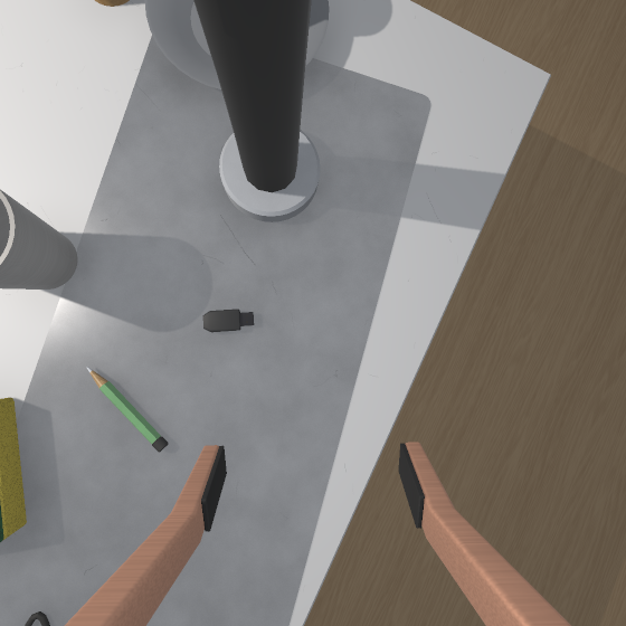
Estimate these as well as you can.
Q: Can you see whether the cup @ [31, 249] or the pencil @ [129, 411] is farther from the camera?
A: the pencil
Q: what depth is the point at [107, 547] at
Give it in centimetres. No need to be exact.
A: approximately 33 centimetres
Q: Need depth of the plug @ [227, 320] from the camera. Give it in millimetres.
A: approximately 339 millimetres
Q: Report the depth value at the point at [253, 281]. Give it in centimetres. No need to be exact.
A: approximately 35 centimetres
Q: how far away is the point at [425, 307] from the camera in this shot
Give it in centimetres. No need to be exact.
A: approximately 36 centimetres
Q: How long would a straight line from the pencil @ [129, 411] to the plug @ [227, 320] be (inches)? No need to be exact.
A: approximately 4 inches
